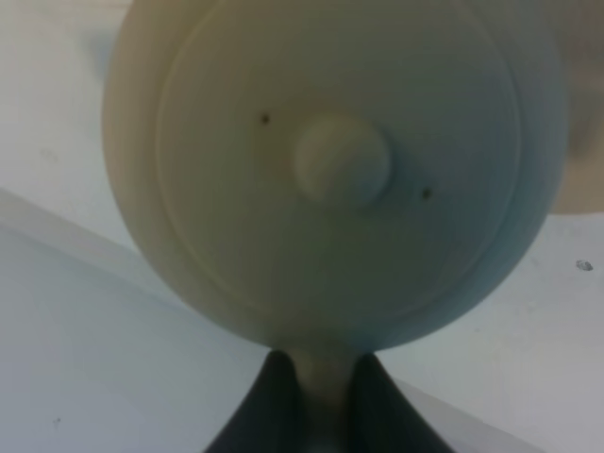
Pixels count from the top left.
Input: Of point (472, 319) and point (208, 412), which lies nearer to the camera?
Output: point (472, 319)
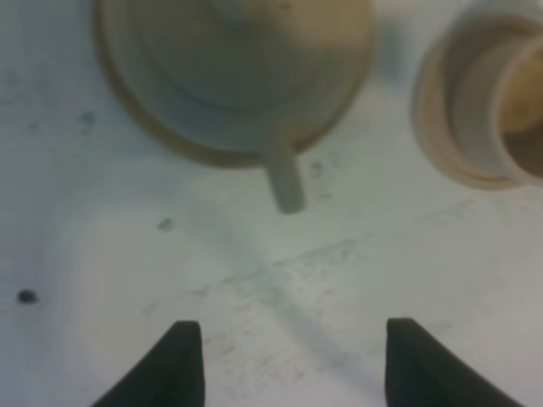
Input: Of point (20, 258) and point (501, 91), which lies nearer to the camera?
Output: point (501, 91)
